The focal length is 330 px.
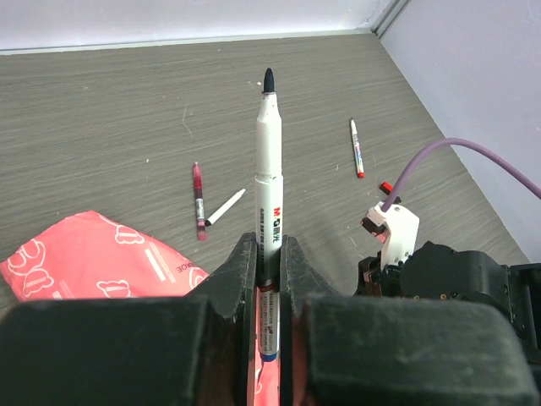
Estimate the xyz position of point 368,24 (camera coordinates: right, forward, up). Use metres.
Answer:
(0.246, 0.833, 0.454)

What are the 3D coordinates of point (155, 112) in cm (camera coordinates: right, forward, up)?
(-17.8, 50.7, 14.1)

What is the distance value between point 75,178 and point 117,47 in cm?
24.5

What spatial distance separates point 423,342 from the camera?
0.03 meters

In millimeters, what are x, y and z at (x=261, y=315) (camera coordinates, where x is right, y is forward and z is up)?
(-4, 145, -48)

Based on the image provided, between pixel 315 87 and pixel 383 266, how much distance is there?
0.43 meters

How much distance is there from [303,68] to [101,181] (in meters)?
0.45

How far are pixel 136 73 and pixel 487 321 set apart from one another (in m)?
0.59

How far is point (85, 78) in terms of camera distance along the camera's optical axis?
48.9cm

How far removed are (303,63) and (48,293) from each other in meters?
0.59

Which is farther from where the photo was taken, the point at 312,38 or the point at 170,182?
the point at 312,38

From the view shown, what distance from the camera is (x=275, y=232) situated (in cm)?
12.3

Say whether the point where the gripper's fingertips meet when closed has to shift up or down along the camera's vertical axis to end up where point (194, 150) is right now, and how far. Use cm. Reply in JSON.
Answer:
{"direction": "up", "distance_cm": 9.9}

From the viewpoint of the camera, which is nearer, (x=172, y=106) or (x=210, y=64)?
(x=172, y=106)

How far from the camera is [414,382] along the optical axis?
0.03 meters

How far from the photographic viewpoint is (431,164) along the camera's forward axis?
2.266ft

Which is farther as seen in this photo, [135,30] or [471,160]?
[471,160]

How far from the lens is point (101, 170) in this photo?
44.0cm

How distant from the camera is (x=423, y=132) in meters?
0.72

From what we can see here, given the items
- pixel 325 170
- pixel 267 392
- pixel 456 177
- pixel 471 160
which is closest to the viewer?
pixel 267 392

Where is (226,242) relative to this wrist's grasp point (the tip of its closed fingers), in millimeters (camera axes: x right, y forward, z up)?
(-60, 311, -36)

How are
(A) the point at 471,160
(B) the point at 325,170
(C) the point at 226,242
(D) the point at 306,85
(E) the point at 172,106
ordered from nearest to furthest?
(C) the point at 226,242, (E) the point at 172,106, (B) the point at 325,170, (D) the point at 306,85, (A) the point at 471,160

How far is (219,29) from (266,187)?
0.61 metres

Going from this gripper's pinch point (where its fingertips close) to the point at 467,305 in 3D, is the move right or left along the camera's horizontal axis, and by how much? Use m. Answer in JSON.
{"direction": "right", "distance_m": 0.023}

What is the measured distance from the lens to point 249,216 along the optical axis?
489mm

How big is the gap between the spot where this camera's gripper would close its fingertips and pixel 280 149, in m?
0.05

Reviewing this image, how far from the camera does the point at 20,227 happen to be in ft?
1.24
